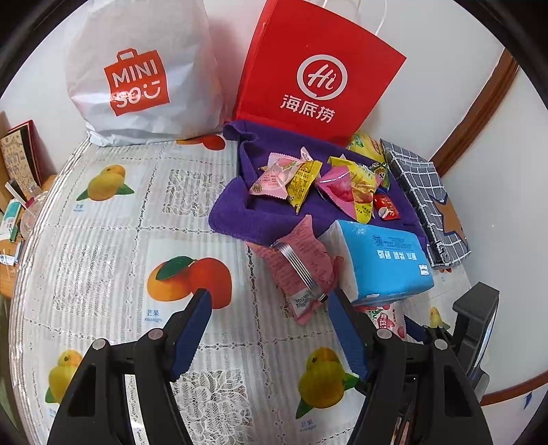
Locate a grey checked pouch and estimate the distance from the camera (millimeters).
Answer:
(428, 199), 436 millimeters

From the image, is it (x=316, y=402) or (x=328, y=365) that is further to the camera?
(x=328, y=365)

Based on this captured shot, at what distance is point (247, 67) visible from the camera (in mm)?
246

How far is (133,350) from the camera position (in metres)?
0.060

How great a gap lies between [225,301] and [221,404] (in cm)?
9.8

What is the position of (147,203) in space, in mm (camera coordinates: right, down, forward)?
(-145, -41, 215)

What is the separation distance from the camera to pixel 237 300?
0.193m

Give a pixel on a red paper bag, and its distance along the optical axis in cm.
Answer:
[314, 75], 25.2 cm

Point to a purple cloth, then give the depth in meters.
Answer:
[239,219], 0.211 meters

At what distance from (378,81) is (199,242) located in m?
0.375

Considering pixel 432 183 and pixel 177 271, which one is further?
pixel 432 183

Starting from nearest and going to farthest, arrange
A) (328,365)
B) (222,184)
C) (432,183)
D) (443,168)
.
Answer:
(328,365) → (222,184) → (432,183) → (443,168)

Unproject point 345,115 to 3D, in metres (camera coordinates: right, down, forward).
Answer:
(0.135, -0.221, 0.315)

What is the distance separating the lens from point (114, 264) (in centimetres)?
16.7

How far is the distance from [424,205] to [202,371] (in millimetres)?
457

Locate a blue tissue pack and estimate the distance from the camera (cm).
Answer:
[384,259], 19.9 cm

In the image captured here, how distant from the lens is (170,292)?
0.573 feet

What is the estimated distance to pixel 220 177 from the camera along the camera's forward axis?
0.898 ft

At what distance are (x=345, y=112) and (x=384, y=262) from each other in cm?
27.4

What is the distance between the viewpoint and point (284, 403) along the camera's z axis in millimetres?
146

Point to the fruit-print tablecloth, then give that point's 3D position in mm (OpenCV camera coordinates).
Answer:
[102, 239], at (-180, 2, 174)

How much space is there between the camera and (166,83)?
0.192 m

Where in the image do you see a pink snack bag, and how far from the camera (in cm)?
(315, 255), 18.3 cm
